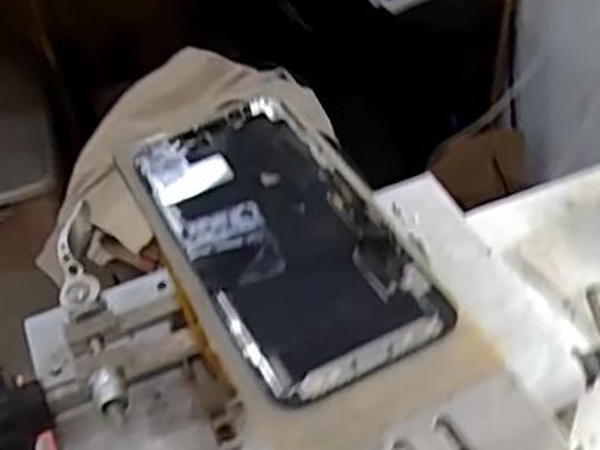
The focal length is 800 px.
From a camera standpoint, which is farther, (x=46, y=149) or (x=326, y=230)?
(x=46, y=149)

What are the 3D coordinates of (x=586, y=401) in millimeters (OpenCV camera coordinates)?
(146, 90, 409)

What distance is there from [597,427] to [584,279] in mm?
87

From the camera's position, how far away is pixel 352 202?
30.6 centimetres

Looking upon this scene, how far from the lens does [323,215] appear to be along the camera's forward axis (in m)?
0.304

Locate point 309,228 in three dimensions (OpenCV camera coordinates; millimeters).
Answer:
(4, 1, 301)

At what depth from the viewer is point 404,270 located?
0.278 metres

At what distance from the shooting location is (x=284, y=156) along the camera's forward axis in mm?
331

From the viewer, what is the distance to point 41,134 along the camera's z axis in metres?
1.434

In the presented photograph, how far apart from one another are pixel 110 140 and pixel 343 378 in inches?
31.55

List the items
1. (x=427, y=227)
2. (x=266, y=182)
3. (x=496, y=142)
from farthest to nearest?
1. (x=496, y=142)
2. (x=427, y=227)
3. (x=266, y=182)

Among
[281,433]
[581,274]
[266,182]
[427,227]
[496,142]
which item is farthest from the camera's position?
[496,142]

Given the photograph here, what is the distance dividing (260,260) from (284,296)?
0.018 metres

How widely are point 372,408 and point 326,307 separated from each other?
4.1cm

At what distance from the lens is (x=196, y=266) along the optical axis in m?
0.291

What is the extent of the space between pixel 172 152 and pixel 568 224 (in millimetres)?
266

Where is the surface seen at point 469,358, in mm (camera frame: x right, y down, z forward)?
(54, 42, 254)

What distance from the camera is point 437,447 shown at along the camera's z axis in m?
0.239

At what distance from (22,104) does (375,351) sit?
1295 mm

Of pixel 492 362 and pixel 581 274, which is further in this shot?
pixel 581 274

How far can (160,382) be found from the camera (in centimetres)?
33.9

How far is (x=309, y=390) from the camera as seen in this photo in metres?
0.249

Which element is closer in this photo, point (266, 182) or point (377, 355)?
point (377, 355)
